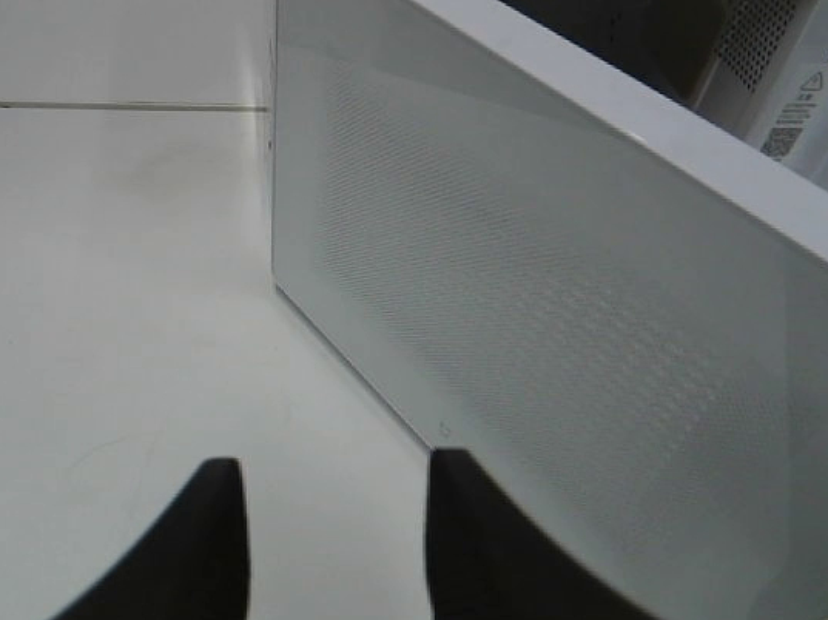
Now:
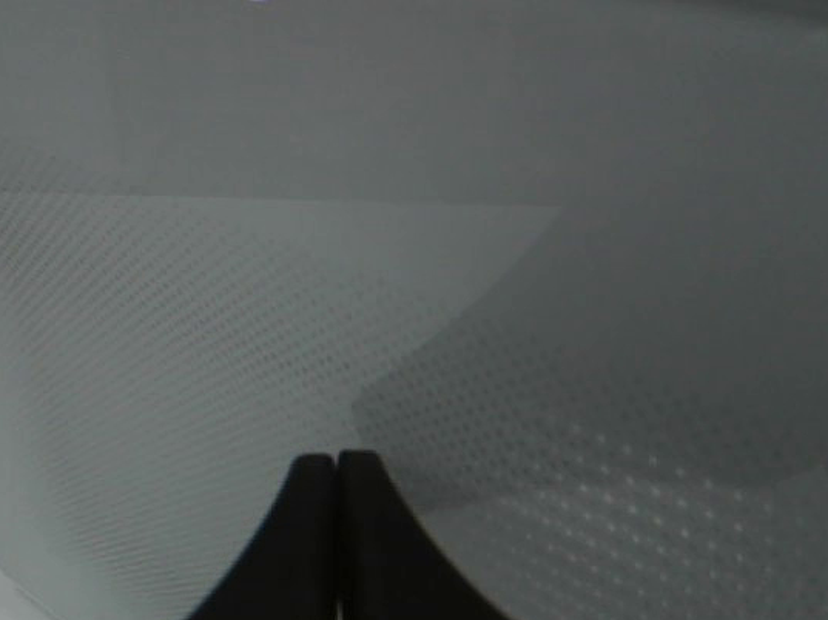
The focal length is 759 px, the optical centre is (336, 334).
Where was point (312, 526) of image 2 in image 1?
on the gripper
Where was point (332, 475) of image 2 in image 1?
on the gripper
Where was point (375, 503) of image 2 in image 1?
on the gripper
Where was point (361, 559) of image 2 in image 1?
on the gripper
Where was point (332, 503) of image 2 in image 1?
on the gripper
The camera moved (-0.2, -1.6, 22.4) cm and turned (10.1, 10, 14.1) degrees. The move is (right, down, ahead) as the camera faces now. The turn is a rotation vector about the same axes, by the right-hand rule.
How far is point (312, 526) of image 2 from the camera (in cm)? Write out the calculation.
Match in image 1: it moves with the camera, so can't triangulate
Depth by eye ≈ 9.4 cm
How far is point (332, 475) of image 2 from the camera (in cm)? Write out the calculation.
Match in image 1: it moves with the camera, so can't triangulate
Depth by eye ≈ 10.9 cm
